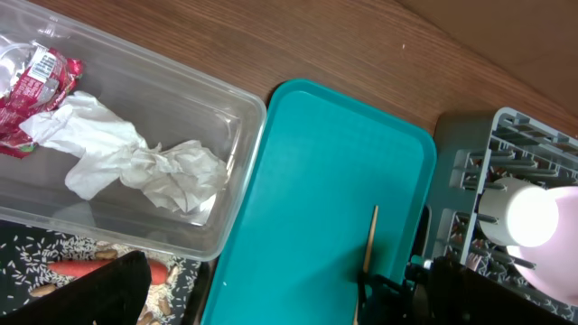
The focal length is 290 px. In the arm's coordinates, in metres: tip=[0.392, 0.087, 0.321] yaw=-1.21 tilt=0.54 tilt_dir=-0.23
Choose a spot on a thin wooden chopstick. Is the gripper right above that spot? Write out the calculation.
Thin wooden chopstick: pixel (376, 208)
Spot straight below the gripper: (216, 187)
Gap right in the image ≈ 0.258 m
Gap up in the image ≈ -0.044 m
Image right, in the arm's axes = (cos(yaw), sin(yaw)) = (cos(-1.21), sin(-1.21)) = (0.353, -0.936)
Image up, in the arm's axes = (-sin(yaw), cos(yaw)) = (0.936, 0.353)
Move = gap right * image right + gap up * image up = 0.258 * (0.353, -0.936) + (-0.044) * (0.936, 0.353) = (0.050, -0.257) m
Goal = tip + move = (0.392, 0.087) + (0.050, -0.257) = (0.442, -0.170) m
Length of the move = sqrt(0.050^2 + (-0.257)^2) = 0.262 m
Lined up (within 0.02 m)? 0.262 >= 0.02, so no
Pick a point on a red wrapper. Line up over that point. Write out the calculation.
Red wrapper: pixel (47, 81)
Spot straight below the gripper: (216, 187)
Gap right in the image ≈ -0.172 m
Gap up in the image ≈ 0.112 m
Image right, in the arm's axes = (cos(yaw), sin(yaw)) = (cos(-1.21), sin(-1.21)) = (0.353, -0.936)
Image up, in the arm's axes = (-sin(yaw), cos(yaw)) = (0.936, 0.353)
Move = gap right * image right + gap up * image up = -0.172 * (0.353, -0.936) + 0.112 * (0.936, 0.353) = (0.044, 0.201) m
Goal = tip + move = (0.392, 0.087) + (0.044, 0.201) = (0.436, 0.288) m
Length of the move = sqrt(0.044^2 + 0.201^2) = 0.206 m
Already lined up (within 0.02 m)? 0.206 >= 0.02, so no
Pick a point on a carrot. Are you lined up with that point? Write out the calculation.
Carrot: pixel (77, 269)
Spot straight below the gripper: (216, 187)
Gap right in the image ≈ -0.160 m
Gap up in the image ≈ -0.099 m
Image right, in the arm's axes = (cos(yaw), sin(yaw)) = (cos(-1.21), sin(-1.21)) = (0.353, -0.936)
Image up, in the arm's axes = (-sin(yaw), cos(yaw)) = (0.936, 0.353)
Move = gap right * image right + gap up * image up = -0.160 * (0.353, -0.936) + (-0.099) * (0.936, 0.353) = (-0.149, 0.115) m
Goal = tip + move = (0.392, 0.087) + (-0.149, 0.115) = (0.243, 0.202) m
Length of the move = sqrt((-0.149)^2 + 0.115^2) = 0.188 m
Lined up (within 0.02 m)? 0.188 >= 0.02, so no
